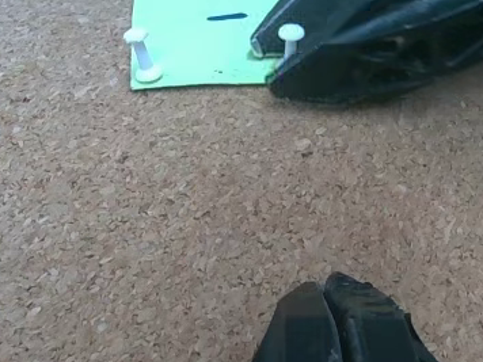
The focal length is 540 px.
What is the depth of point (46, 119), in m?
0.137
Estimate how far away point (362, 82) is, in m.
0.135
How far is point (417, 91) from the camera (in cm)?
14.9
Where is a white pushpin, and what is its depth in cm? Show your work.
Location: (149, 72)
Opposite edges: (131, 28), (152, 81)
Size in pixels = √((152 − 131)² + (81 − 28)²) = 57 px
Actual size ≈ 1.4 cm
Depth = focal length × actual size / size in pixels = 540 × 1.4 / 57 = 13.3 cm
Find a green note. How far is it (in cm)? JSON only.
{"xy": [197, 49], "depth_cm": 15.5}
